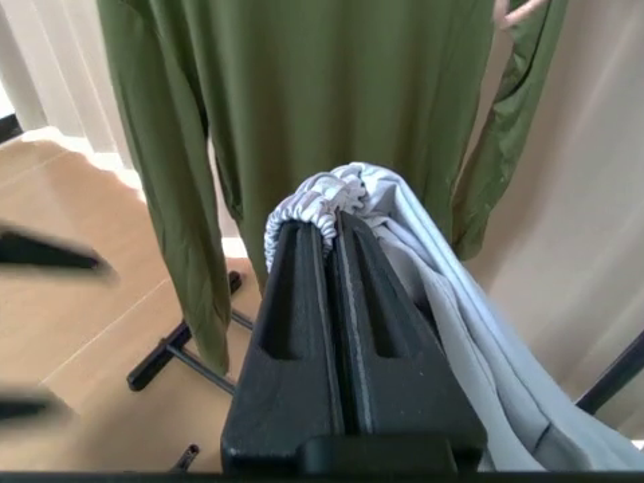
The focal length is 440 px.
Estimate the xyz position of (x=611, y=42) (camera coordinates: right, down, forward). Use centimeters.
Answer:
(31.9, -22.1, 49.5)

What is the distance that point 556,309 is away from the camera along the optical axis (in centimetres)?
78.2

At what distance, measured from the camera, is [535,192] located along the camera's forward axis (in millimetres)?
657

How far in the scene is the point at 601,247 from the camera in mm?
663

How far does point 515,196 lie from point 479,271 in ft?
0.613

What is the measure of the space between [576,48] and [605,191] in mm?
202

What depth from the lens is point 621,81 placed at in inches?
20.34

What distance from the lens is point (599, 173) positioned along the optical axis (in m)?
0.596

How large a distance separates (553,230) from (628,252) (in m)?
0.100

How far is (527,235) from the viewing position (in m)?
0.714

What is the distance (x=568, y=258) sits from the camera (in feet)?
2.306

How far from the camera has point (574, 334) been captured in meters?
0.798

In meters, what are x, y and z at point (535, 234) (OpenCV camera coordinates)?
(0.337, -0.012, 0.705)

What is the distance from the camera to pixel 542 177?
63.7 cm

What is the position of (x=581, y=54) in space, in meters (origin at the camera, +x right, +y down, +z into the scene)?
(0.298, -0.215, 0.513)
